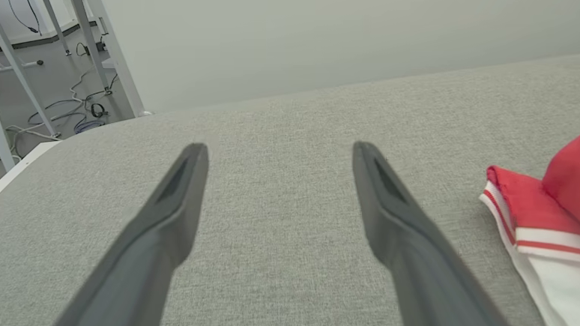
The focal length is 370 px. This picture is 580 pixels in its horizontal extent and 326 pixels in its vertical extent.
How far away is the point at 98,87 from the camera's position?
1759mm

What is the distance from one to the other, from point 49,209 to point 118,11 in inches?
18.54

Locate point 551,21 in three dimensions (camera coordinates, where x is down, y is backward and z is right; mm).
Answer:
(-246, -630, 454)

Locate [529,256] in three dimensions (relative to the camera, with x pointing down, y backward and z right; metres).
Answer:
(0.053, -0.218, 0.136)

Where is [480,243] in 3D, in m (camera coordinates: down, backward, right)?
(0.052, -0.248, 0.123)

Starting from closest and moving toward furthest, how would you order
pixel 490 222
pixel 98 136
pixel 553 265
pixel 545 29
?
pixel 553 265
pixel 490 222
pixel 98 136
pixel 545 29

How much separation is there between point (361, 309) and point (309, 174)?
0.419 ft

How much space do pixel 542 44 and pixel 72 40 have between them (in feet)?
9.816

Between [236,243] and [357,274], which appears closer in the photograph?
[357,274]

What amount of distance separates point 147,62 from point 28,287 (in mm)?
557

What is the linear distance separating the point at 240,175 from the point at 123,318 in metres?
0.280

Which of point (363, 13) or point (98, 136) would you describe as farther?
point (363, 13)

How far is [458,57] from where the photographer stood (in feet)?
2.230

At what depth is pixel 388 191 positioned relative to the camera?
0.088 meters

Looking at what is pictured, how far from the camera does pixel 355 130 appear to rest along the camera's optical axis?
374 millimetres

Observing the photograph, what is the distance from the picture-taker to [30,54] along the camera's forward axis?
257.5cm

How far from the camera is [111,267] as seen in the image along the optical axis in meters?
0.067

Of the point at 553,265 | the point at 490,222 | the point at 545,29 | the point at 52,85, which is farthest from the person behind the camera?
the point at 52,85

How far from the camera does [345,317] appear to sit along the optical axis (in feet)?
0.740

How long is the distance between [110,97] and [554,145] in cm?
169.2

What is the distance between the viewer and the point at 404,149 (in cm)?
33.5

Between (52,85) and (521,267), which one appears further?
(52,85)

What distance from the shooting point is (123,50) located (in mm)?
716
